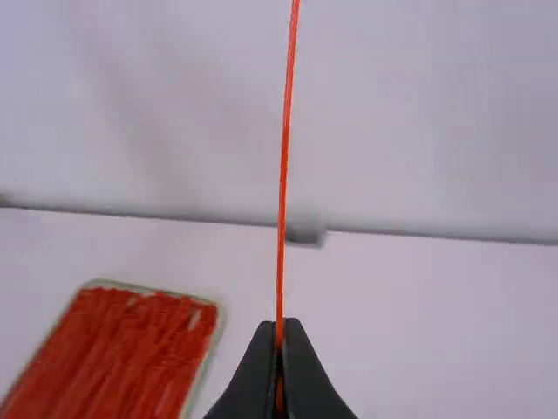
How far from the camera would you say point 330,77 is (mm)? Around 338 mm.
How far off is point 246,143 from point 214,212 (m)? Around 0.179 m.
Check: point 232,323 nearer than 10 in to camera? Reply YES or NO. NO.
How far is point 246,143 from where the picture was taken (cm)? Around 43.7 cm.
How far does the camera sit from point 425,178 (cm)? Around 40.0 cm.
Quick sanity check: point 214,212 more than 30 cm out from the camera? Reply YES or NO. YES.
